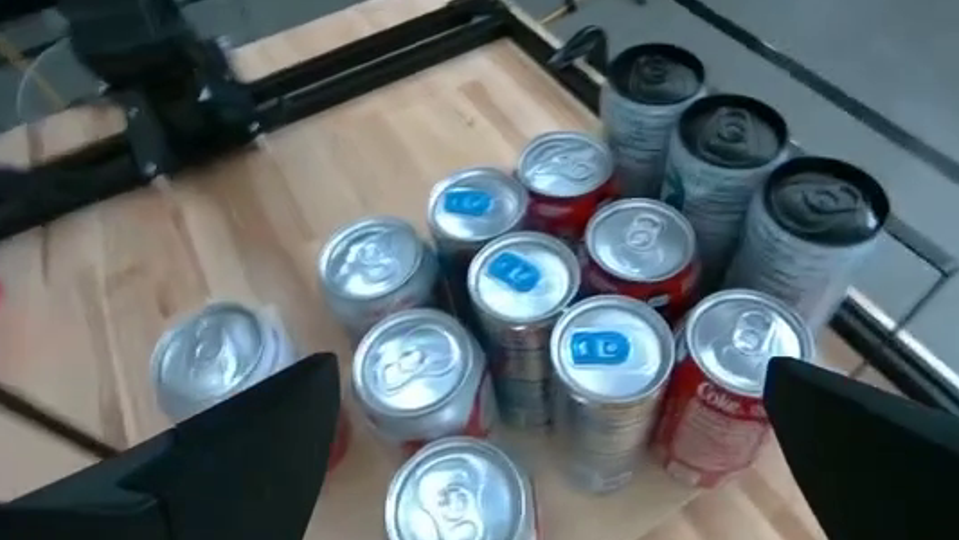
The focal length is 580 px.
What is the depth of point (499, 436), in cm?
36.5
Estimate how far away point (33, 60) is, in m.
2.227
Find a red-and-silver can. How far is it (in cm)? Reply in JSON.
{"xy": [743, 330], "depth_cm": 26.2}
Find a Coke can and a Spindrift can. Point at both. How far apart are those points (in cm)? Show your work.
Coke can: at (420, 377), depth ≈ 26.1 cm
Spindrift can: at (819, 207), depth ≈ 25.7 cm
Gap across the image ≈ 19.3 cm
Depth gap = 26.1 - 25.7 = 0.4 cm
Total distance = √(gap across the image² + depth gap²) = √(19.3² + 0.4²) = 19.3 cm
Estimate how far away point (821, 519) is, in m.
0.092
